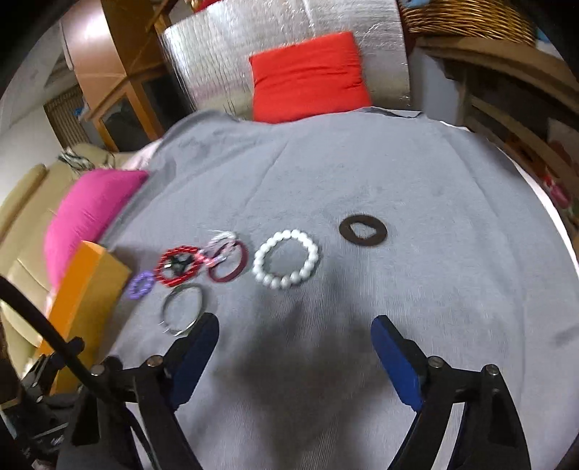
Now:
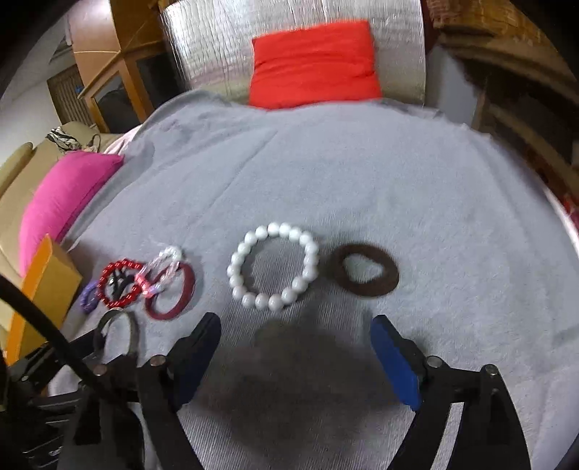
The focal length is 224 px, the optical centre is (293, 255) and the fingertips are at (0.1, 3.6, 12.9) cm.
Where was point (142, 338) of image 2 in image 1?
[209, 300]
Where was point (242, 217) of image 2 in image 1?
[276, 208]
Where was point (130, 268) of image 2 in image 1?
[187, 252]
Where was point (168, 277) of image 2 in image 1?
[228, 250]
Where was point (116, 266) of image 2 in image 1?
[174, 252]
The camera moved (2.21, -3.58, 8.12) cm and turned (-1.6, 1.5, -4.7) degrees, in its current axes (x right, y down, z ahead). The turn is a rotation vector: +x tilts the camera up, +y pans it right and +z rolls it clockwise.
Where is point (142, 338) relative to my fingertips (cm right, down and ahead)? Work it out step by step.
In image 1: (209, 300)
Lens distortion: too large to triangulate
Depth ≈ 14.1 cm
Right of the camera ≈ -12.2 cm
Down from the camera ≈ 6.7 cm
Offset = (right, down, depth) - fingertips = (-12.2, 6.7, 14.1) - (0.1, 3.6, 12.9) = (-12.3, 3.1, 1.2) cm
Between the fingers? no
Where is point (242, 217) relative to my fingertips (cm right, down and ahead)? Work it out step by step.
In image 1: (276, 208)
Lens distortion: small
Without the rotation = (276, 208) rotated by (1.6, -1.5, 4.7) degrees = (274, 200)
Shift in x = 274 - 242 = 32 px
Pixels from centre = 274 - 293 = -19 px
Depth = (focal length × move right - pixels from centre × move ahead) / shift = (224 × 2.21 - (-19) × 8.12) / 32 = (495.04 - (-154.28)) / 32 = 649.32 / 32 = 20.3 cm
Right of the camera ≈ -4.7 cm
Down from the camera ≈ -3.6 cm
Offset = (right, down, depth) - fingertips = (-4.7, -3.6, 20.3) - (0.1, 3.6, 12.9) = (-4.8, -7.2, 7.4) cm
Between the fingers? no
